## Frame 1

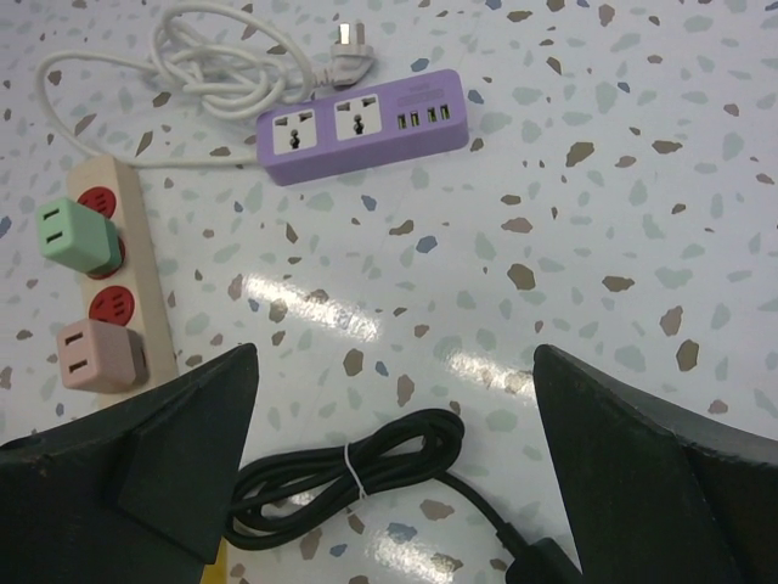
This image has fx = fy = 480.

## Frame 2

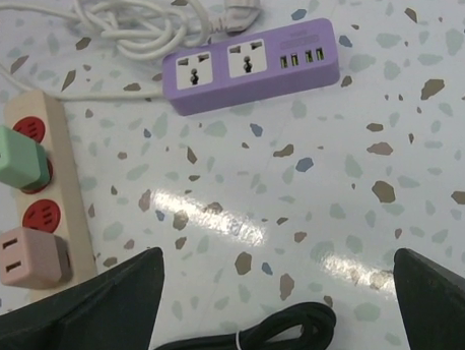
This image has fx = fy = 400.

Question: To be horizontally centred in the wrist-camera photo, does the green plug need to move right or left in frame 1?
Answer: right

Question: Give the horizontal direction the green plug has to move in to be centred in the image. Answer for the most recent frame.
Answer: right

